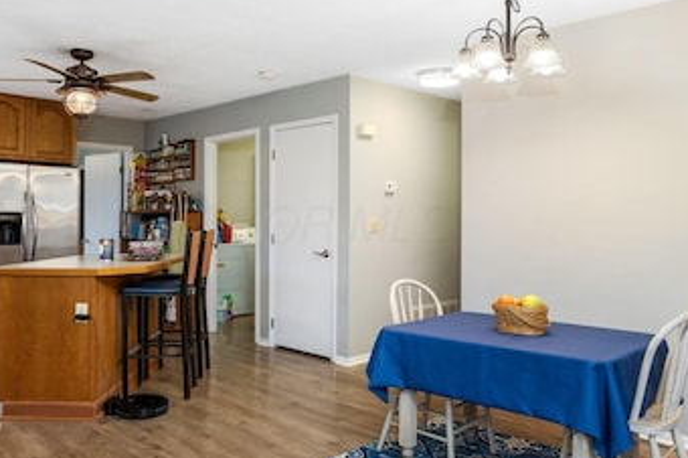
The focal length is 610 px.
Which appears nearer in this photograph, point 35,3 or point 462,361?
point 462,361

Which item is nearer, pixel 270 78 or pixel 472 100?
pixel 472 100

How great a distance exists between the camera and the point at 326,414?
12.6 ft

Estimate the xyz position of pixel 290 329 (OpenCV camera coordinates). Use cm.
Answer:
(-50, 92, 560)

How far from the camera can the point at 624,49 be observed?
360 centimetres

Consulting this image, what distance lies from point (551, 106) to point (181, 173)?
410cm

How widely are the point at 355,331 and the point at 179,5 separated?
9.56 ft

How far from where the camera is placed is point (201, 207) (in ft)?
20.9

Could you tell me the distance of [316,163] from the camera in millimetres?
5301

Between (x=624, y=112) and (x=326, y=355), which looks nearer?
(x=624, y=112)

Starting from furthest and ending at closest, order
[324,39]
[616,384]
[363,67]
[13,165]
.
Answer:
[13,165] > [363,67] > [324,39] > [616,384]

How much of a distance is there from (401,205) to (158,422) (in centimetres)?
284

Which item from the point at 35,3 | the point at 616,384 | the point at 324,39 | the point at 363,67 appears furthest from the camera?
the point at 363,67

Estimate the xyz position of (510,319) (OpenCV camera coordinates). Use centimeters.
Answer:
(74, 40, 274)

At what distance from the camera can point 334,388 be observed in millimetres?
4439

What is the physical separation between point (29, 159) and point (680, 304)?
570 cm

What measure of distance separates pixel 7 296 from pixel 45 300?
9.9 inches

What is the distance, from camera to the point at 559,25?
12.6 ft

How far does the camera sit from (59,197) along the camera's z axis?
6.05m

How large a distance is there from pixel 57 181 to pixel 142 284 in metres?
2.75

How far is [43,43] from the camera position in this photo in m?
4.20

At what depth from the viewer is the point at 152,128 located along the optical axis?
7.23 m

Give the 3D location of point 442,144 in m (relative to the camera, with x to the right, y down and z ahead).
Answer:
(0.95, -0.82, 5.97)
